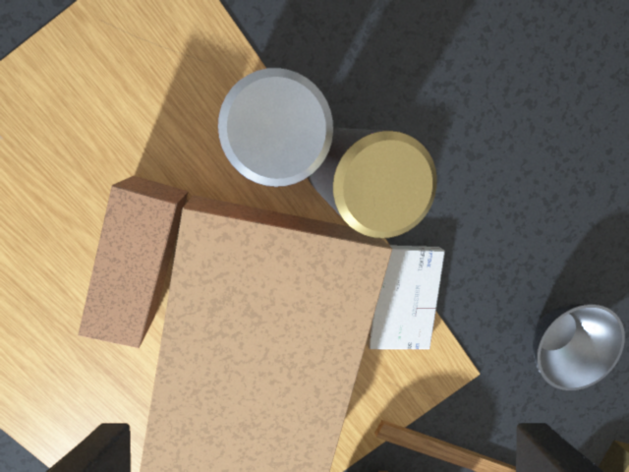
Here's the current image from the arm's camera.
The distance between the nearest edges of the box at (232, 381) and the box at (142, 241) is 4 millimeters.
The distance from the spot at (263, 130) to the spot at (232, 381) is 200 millimeters.
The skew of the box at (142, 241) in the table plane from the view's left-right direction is 72°.
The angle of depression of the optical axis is 73°.
